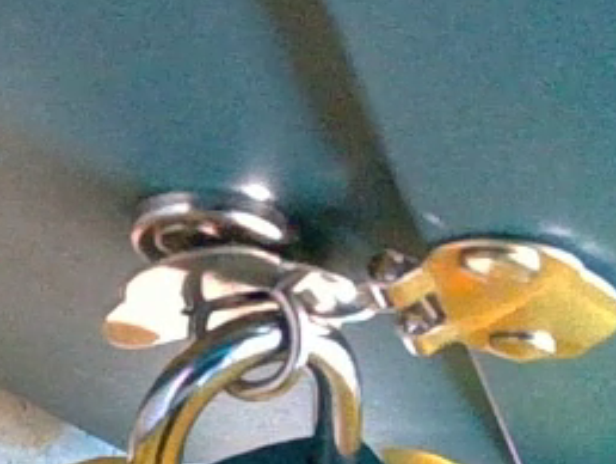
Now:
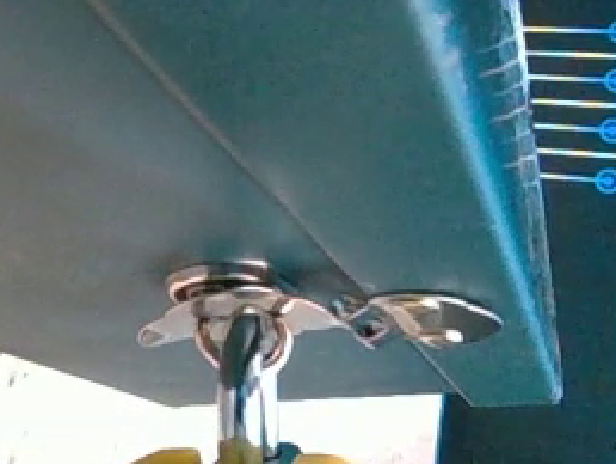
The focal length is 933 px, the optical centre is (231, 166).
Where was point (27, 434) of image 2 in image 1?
out of view
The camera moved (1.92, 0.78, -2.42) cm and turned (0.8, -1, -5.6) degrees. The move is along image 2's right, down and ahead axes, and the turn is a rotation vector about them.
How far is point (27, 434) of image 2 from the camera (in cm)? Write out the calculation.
Same point in image 1: out of view, so can't triangulate
Estimated depth ≈ 18.7 cm
